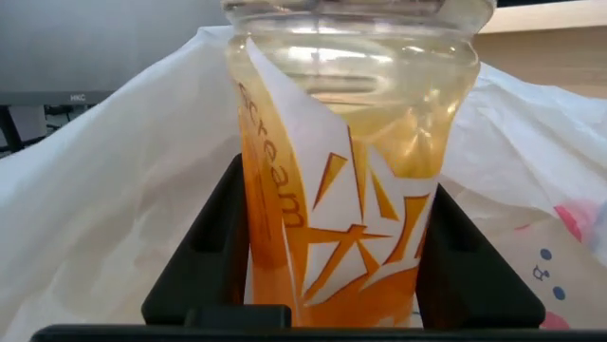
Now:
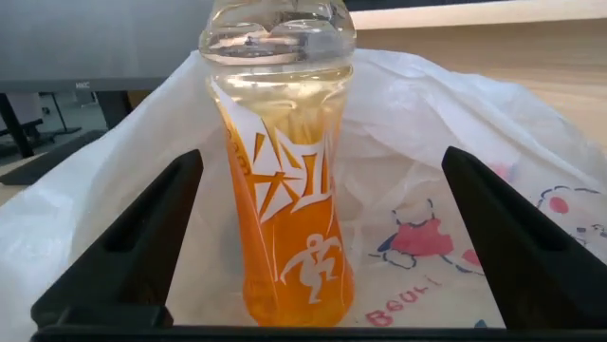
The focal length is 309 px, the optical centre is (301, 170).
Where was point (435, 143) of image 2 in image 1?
[496, 170]
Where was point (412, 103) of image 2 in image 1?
[469, 119]
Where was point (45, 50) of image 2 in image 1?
[41, 58]
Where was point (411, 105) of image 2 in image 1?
[468, 122]
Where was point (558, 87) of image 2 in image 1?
out of view
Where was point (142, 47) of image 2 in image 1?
[146, 55]
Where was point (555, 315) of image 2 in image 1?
on the gripper
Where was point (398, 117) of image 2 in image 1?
[452, 136]
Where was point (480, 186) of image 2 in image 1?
on the gripper
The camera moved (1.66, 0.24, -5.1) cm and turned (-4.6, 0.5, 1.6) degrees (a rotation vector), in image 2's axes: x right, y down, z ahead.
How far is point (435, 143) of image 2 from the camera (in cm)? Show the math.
Same point in image 1: (496, 170)
Lens distortion: small
With the camera's turn undone = (496, 170) rotated by (4.6, -0.5, -1.6) degrees = (493, 140)
Shift in x = 493 - 435 = 58 px
Pixels from centre = 493 - 301 = 192 px
Depth = (focal length * move right - pixels from centre * move ahead) / shift = (309 * 1.66 - 192 * (-5.1)) / 58 = (512.94 - (-979.2)) / 58 = 1492.14 / 58 = 25.7 cm
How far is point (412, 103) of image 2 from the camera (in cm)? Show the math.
Same point in image 1: (469, 119)
Lens distortion: small
With the camera's turn undone = (469, 119) rotated by (4.6, -0.5, -1.6) degrees = (467, 89)
Shift in x = 467 - 412 = 55 px
Pixels from centre = 467 - 301 = 166 px
Depth = (focal length * move right - pixels from centre * move ahead) / shift = (309 * 1.66 - 166 * (-5.1)) / 55 = (512.94 - (-846.6)) / 55 = 1359.54 / 55 = 24.7 cm
